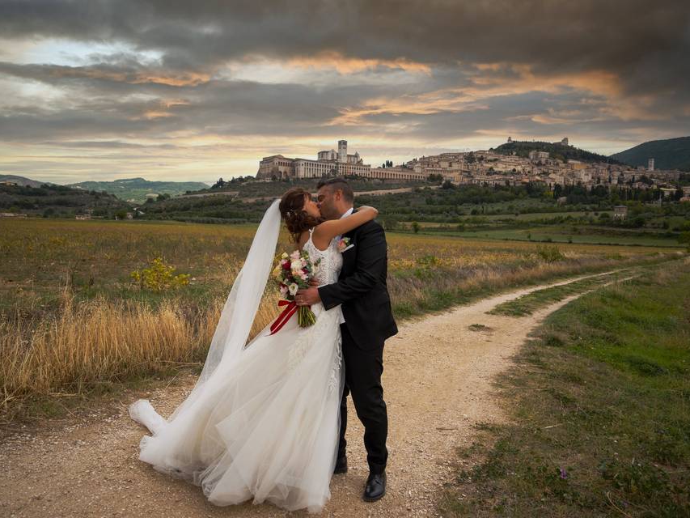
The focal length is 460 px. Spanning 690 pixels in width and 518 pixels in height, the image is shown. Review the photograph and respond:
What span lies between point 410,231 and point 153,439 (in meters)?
62.5

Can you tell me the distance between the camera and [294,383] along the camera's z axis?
3899 millimetres

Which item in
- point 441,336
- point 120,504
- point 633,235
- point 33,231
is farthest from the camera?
point 633,235

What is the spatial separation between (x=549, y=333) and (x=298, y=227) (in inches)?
345

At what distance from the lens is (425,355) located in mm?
8913

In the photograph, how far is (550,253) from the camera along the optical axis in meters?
30.7

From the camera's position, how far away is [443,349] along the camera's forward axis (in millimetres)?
9448

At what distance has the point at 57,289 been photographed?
13.0 meters

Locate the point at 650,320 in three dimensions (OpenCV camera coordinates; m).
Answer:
(10.00, 2.00, 15.44)

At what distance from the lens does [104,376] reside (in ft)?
20.4

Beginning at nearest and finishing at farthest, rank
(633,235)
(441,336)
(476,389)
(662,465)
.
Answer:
(662,465) < (476,389) < (441,336) < (633,235)

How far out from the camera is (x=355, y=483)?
4347 mm

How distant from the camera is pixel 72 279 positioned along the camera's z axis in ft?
49.5

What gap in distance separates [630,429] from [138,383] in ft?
21.1

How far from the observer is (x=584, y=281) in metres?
24.2

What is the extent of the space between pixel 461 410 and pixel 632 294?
16441 millimetres

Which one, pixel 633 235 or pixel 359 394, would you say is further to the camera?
pixel 633 235

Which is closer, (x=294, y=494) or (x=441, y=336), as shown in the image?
(x=294, y=494)

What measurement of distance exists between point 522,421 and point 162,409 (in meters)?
4.57

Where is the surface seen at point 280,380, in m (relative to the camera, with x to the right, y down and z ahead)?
(-0.56, 1.04, 3.97)

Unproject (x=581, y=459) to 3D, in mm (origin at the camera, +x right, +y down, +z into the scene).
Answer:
(2491, 2113, 4962)

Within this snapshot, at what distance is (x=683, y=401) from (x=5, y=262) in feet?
74.3
